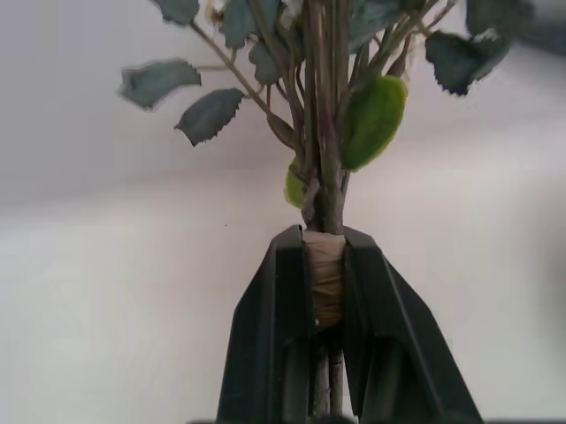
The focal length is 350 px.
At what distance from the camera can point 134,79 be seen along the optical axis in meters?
0.103

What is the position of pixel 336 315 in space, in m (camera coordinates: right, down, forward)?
(0.012, 0.023, 0.079)

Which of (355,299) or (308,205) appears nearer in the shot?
(355,299)

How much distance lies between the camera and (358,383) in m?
0.067

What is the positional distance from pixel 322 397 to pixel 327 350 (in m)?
0.010

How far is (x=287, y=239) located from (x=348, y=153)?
0.095ft

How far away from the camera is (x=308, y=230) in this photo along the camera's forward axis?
96mm

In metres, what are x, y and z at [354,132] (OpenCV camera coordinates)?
(0.019, -0.022, 0.092)

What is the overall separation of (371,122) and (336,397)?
0.068 m

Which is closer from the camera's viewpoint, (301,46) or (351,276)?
(351,276)

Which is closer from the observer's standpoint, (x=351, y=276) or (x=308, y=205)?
(x=351, y=276)

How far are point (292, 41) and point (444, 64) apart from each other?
0.042 metres

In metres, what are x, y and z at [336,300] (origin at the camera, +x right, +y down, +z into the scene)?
(0.012, 0.020, 0.079)

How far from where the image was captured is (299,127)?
0.330ft

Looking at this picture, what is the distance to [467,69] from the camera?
8.8 cm

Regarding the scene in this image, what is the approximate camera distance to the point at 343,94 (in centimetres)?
9.2

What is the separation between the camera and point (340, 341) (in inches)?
3.10

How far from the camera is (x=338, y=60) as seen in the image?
0.291ft

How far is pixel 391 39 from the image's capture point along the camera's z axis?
0.092 metres

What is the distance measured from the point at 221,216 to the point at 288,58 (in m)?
0.124
